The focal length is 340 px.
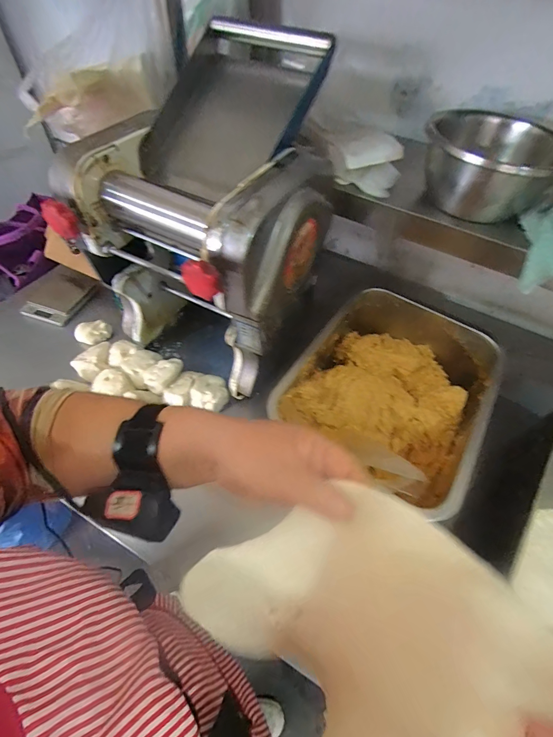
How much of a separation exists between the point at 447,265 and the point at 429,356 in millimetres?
307

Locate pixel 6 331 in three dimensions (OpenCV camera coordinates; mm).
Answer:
(-563, -77, 717)

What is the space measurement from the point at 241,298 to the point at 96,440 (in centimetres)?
22.0

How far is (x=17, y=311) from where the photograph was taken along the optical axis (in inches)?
28.67

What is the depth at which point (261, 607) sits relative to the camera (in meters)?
0.25

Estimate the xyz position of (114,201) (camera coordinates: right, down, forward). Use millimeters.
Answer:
(-207, -214, 441)

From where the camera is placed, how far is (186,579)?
24.2cm

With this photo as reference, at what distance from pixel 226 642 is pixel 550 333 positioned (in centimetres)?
91.3

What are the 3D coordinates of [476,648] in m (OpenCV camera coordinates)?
(0.089, 0.124, 0.153)

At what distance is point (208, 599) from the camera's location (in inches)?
9.67

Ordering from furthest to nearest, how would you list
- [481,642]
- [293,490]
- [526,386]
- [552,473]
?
[526,386], [552,473], [293,490], [481,642]

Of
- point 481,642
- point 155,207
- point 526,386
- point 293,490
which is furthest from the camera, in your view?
point 526,386

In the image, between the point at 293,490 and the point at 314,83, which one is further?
the point at 314,83

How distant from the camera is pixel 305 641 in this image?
240 mm

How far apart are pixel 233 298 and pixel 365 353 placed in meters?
0.28

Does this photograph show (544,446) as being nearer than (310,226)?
No

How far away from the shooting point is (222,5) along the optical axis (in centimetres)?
60.5

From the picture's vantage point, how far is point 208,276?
0.35 m

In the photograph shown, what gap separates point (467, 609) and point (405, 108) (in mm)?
805

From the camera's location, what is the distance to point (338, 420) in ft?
1.75

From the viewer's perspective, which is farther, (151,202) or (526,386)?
(526,386)

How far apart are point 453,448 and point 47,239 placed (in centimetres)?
96.4

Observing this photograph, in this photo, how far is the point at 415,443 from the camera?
0.52 meters
